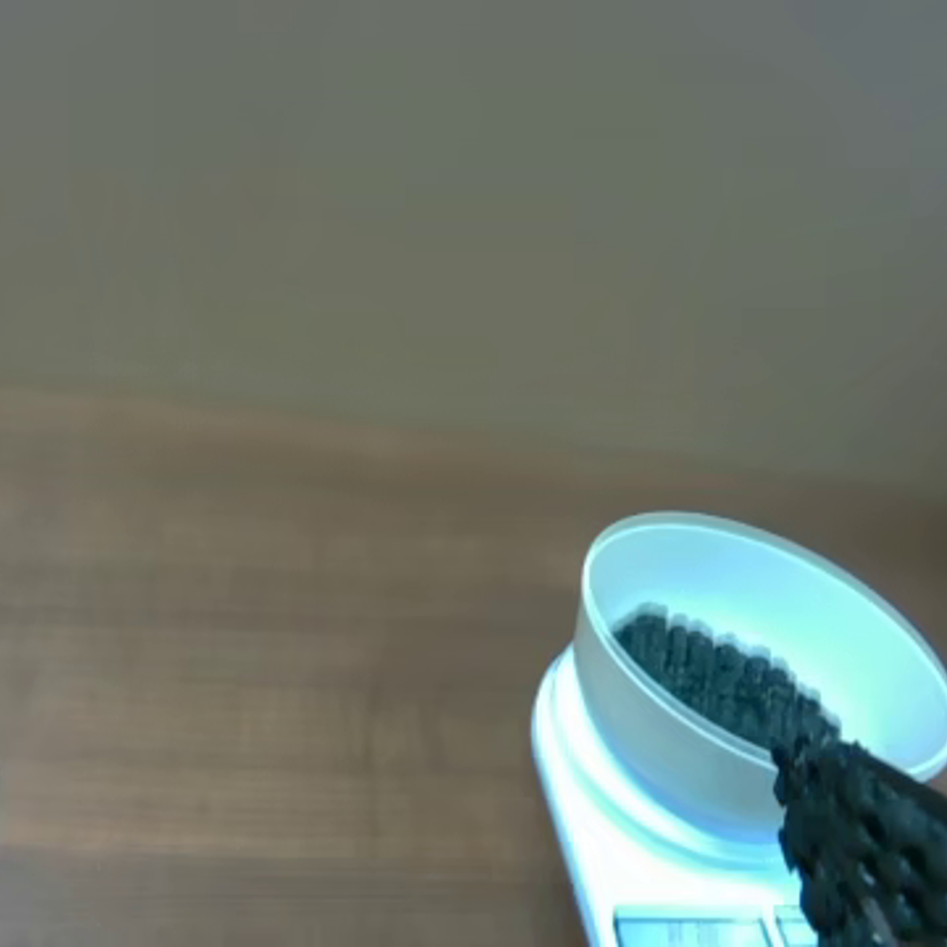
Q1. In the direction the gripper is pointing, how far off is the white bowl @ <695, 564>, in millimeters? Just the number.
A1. 316

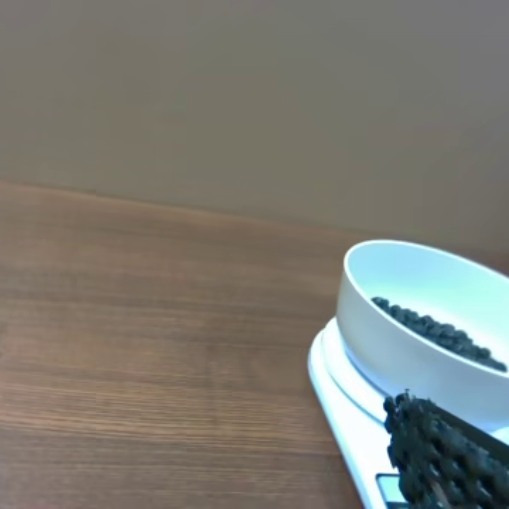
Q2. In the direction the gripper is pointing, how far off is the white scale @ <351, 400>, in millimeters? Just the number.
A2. 175

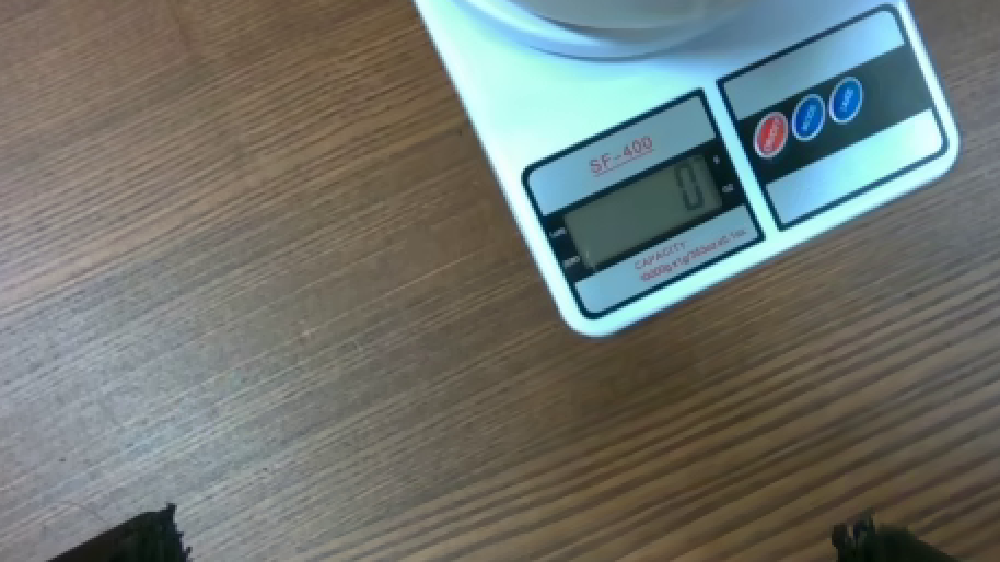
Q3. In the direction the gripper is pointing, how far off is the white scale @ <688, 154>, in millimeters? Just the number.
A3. 166

